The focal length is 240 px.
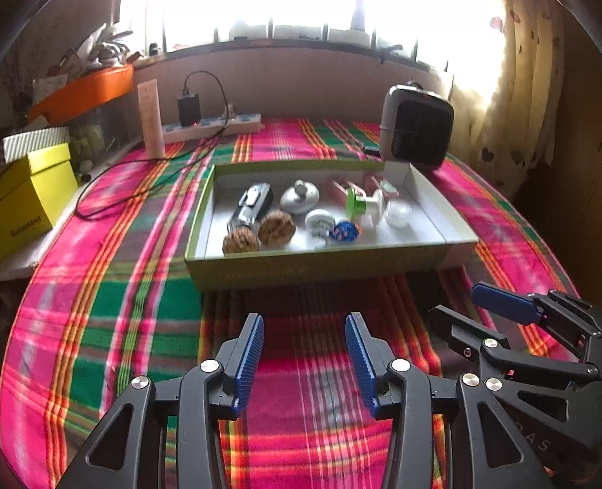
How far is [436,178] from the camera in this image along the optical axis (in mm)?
343

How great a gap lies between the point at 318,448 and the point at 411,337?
9.6 centimetres

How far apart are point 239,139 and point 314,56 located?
1.081ft

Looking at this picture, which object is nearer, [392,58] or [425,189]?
[425,189]

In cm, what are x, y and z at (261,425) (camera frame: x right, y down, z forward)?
(-2.2, 9.9, 10.4)

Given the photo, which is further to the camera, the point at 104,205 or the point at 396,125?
the point at 396,125

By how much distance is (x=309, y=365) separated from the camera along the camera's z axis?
0.133m

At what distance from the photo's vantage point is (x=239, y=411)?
0.066 metres

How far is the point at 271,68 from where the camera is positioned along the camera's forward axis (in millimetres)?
486

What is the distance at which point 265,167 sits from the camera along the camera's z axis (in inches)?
10.25

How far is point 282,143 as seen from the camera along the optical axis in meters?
0.394

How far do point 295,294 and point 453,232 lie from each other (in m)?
0.169

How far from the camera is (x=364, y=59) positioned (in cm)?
49.3

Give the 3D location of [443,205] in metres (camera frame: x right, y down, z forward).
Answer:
(0.151, -0.044, 0.223)

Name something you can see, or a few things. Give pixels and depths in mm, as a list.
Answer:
- blue knotted ball [345, 230]: 201 mm
- white knob [301, 195]: 228 mm

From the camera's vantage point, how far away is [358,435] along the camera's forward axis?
0.100 metres

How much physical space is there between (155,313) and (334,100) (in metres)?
0.629

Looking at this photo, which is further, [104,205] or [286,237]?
[104,205]
